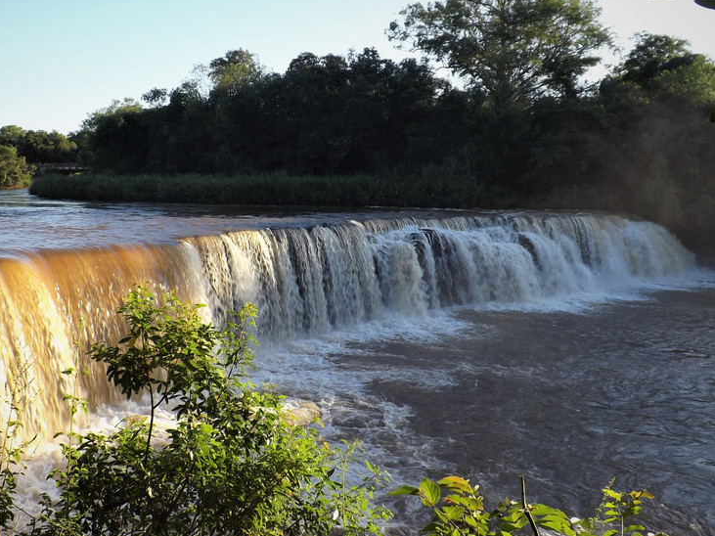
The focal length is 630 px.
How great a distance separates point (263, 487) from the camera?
7.77 feet

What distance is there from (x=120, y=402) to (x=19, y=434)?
5.03 feet

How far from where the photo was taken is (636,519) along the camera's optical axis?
543 cm

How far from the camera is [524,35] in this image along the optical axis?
28554 mm

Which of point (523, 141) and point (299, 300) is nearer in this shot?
point (299, 300)

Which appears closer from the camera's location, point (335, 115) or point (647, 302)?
point (647, 302)

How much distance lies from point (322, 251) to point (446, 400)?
4864 millimetres

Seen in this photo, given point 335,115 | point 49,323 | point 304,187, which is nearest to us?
point 49,323

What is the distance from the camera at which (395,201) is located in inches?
953

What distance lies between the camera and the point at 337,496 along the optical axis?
250 centimetres

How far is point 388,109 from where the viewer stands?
30.6 metres

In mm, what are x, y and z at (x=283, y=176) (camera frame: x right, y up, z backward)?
(-3138, 3832, -25890)

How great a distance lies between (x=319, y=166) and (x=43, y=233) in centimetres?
2109

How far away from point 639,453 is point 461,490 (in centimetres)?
554

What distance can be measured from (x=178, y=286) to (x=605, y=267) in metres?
12.6

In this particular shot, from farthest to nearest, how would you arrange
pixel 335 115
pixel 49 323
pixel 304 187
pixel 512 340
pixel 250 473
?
pixel 335 115 > pixel 304 187 > pixel 512 340 > pixel 49 323 > pixel 250 473

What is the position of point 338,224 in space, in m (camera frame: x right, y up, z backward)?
(-0.40, 0.90, -12.87)

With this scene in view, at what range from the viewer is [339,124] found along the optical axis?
3067cm

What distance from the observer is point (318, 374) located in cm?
901

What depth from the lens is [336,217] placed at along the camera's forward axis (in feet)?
56.7

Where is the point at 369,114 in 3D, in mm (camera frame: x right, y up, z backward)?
(512, 7408, -30313)

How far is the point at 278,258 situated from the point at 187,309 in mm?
8704

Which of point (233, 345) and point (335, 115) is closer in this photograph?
point (233, 345)
